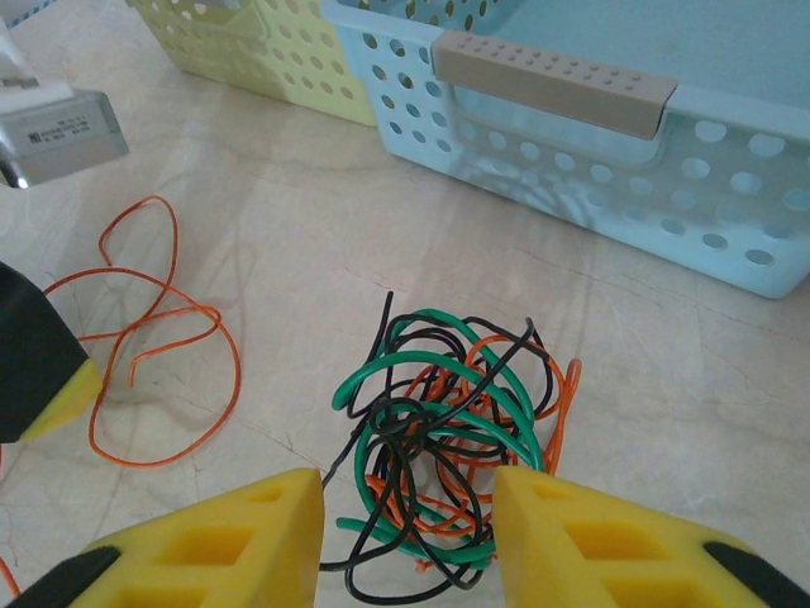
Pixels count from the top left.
### Laying a cloth over one half of the frame, right or left, which half leaves the part of the light blue basket at (710, 196) uncovered?
Left

### If the robot kept only the right half of the image, would the part of the yellow basket at (274, 47) still be visible?
No

